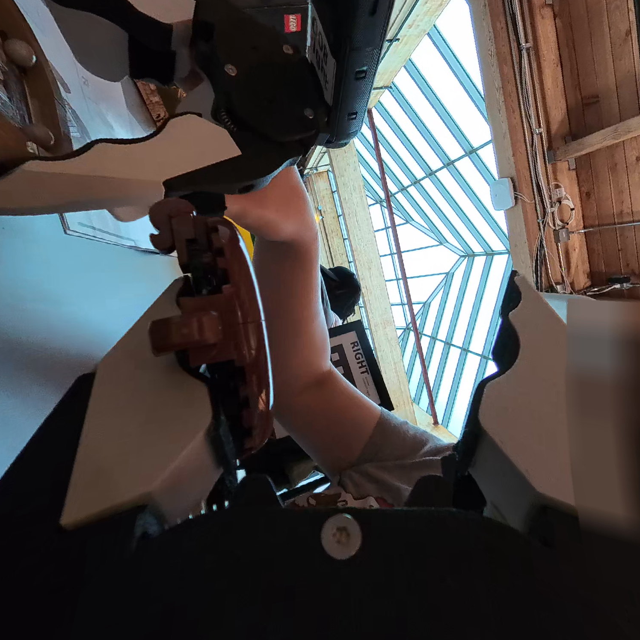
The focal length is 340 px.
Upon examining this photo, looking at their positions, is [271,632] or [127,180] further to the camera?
[127,180]

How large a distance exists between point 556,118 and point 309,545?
3461mm

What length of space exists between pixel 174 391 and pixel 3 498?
30 millimetres

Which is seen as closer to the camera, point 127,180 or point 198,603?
point 198,603

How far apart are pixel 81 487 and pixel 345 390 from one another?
1.250 ft

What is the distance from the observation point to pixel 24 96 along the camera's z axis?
6.21 inches

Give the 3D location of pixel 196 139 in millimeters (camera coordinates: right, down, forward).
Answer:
(-54, -83, 156)

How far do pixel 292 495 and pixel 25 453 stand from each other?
3.065 feet

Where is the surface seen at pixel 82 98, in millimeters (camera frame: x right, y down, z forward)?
(-183, -176, 277)

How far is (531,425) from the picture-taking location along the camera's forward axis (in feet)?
0.22

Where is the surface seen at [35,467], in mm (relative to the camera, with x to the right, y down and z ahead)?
(-51, 26, 71)

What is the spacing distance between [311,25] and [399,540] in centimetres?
21.4

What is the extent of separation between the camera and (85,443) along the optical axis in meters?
0.07

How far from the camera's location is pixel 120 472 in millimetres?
69

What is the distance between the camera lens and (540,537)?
0.181ft

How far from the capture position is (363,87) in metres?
0.17

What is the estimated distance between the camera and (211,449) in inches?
2.95

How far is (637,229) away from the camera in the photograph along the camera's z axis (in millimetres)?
2229

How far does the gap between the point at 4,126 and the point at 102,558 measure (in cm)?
14.4

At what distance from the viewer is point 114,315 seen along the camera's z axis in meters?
0.24
